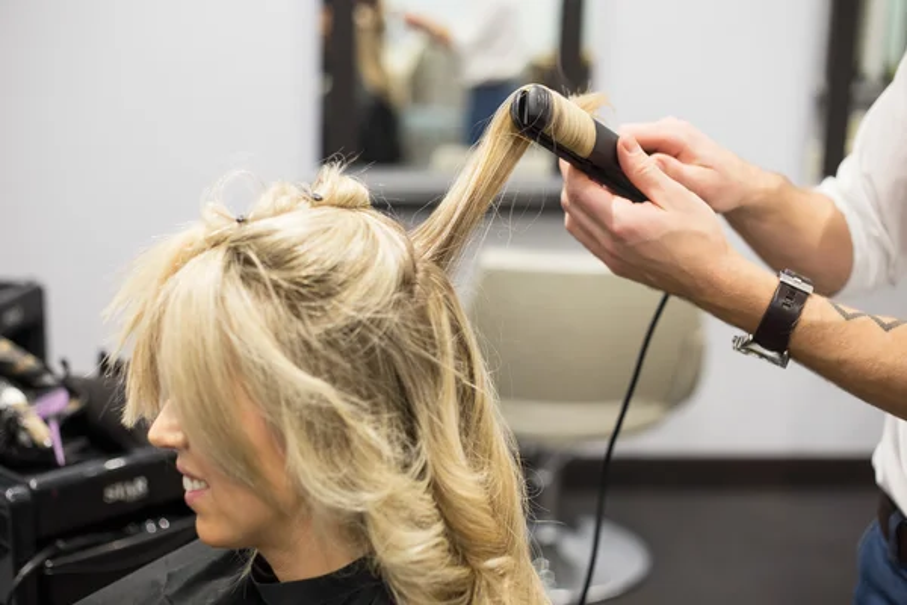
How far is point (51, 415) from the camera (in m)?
1.496
